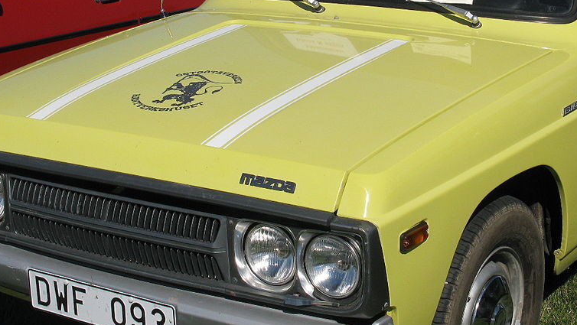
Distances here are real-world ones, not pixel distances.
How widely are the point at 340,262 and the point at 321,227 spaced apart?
0.13m

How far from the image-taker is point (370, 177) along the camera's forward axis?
2.53m

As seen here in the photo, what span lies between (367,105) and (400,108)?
0.11 metres

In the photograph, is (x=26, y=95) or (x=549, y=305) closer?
(x=26, y=95)

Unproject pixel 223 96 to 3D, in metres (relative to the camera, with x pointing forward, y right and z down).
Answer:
(3.12, -0.21, -0.21)

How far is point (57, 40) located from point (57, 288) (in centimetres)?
313

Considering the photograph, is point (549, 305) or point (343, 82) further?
point (549, 305)

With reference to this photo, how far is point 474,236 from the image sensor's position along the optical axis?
2902 mm

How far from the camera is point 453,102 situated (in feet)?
9.70

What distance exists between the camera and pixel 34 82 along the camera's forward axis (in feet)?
11.5

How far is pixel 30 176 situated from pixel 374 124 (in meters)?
1.11

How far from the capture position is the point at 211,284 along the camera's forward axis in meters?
2.77

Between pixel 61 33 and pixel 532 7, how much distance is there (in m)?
3.26

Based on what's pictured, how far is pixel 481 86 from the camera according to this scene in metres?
3.08

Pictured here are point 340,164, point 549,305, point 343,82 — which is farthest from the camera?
point 549,305

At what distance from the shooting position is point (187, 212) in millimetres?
2778

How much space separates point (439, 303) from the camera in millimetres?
2829

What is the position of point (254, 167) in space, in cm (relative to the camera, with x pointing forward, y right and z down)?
(267, -9, 1)

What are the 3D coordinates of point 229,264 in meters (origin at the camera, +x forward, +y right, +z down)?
(2.73, -0.16, 0.29)

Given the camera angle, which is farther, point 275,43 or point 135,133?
point 275,43

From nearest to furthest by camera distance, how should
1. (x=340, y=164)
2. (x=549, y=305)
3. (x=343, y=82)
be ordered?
(x=340, y=164) < (x=343, y=82) < (x=549, y=305)

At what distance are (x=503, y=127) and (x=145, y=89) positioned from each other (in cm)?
120

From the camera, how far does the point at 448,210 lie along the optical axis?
273 cm
